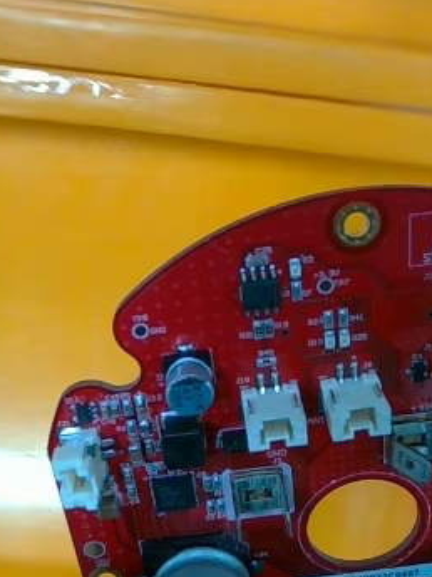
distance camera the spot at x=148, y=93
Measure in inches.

7.7 inches

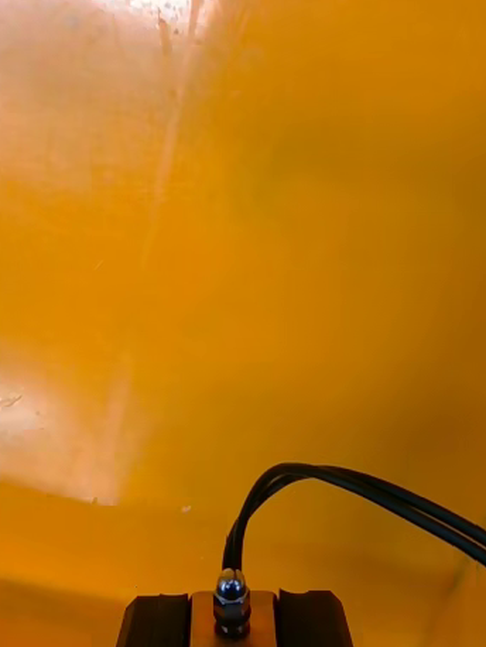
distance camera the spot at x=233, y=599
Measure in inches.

3.6 inches

